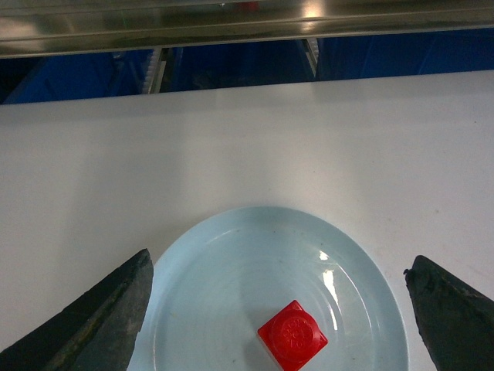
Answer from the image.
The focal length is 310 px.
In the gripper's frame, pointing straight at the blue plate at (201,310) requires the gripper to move down.
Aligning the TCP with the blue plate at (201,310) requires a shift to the left.
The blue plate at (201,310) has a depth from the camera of 22.2 centimeters.
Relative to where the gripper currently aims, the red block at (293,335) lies 1.3 centimeters to the right and 7.8 centimeters down.
